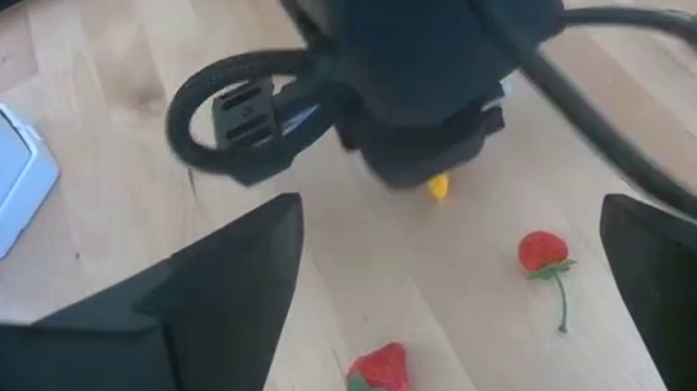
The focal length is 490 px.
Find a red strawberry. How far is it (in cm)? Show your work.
Position in the image: (379, 370)
Edge pixels: (347, 381), (406, 375)
Span in the image = sqrt((406 - 347)^2 + (381 - 375)^2) = 59 px
Actual span: about 3.0 cm
Depth = focal length * actual span / span in the image = 490 * 3.0 / 59 = 24.9 cm
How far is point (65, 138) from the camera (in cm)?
38.3
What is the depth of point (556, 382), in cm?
24.8
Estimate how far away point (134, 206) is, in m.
0.342
